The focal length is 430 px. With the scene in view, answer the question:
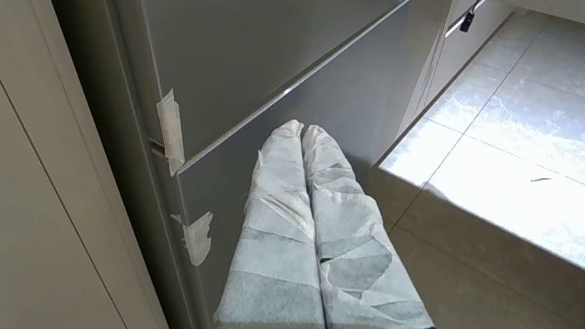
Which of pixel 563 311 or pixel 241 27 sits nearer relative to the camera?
pixel 241 27

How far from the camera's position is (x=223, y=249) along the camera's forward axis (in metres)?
0.64

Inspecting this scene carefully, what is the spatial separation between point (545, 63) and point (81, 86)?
2.32m

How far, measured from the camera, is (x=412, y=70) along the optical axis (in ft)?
4.12

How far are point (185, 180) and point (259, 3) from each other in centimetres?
21.0

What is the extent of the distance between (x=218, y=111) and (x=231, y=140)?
5.4cm

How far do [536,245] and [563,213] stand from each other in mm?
195

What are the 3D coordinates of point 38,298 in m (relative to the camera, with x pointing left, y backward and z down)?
(0.304, -0.491, 0.160)

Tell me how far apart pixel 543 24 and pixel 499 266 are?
5.639 feet

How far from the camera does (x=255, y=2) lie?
0.44 meters

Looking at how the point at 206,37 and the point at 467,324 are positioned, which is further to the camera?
the point at 467,324

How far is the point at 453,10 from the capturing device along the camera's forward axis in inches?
51.63

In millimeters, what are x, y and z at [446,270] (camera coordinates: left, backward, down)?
(-453, -1321, 315)

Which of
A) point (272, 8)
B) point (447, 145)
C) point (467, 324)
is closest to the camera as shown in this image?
point (272, 8)

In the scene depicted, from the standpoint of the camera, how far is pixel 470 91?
78.34 inches

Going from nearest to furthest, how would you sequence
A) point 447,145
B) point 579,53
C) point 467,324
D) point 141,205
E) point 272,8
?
point 272,8 < point 141,205 < point 467,324 < point 447,145 < point 579,53

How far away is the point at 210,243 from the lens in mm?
599

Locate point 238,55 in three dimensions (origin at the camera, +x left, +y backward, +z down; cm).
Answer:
(6.1, -45.9, -11.8)

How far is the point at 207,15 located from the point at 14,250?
316 mm

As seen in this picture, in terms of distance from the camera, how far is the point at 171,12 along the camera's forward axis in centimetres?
35.4

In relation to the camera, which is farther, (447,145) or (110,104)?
(447,145)

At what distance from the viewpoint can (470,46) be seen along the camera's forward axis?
1863 mm

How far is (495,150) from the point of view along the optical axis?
67.67 inches
